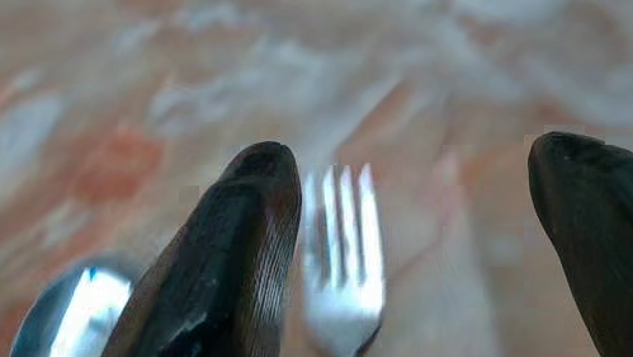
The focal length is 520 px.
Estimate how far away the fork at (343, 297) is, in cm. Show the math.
Physical size ≈ 2.3 cm
Endpoints: (304, 299), (385, 295)
Size in pixels = √((385 - 304)² + (299 - 295)²) = 81 px
Distance from the camera = focal length · physical size / size in pixels = 520 · 2.3 / 81 = 14.8 cm
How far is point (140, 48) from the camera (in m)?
0.253
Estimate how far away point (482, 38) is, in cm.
24.4
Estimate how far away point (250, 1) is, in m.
0.281
